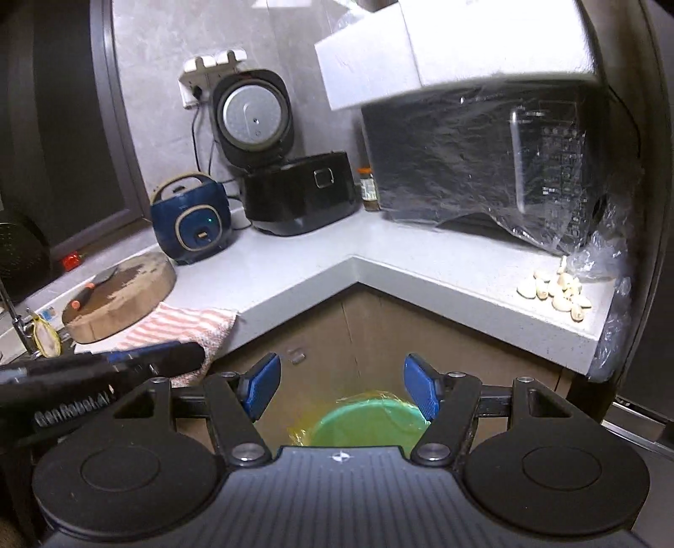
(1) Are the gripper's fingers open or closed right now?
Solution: Open
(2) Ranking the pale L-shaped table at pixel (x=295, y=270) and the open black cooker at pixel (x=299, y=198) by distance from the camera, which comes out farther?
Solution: The open black cooker
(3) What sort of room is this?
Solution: A kitchen
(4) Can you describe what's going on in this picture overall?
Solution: A black gripper with blue-padded fingers faces the corner of a kitchen. Along the counter are a wooden chopping block with a knife, a striped cloth, a navy cooker, a black cooker with its lid up, a small jar and a large plastic-covered appliance with white foam on top. Some small pale pieces lie near the counter's right end, and a green bin with a plastic liner sits below.
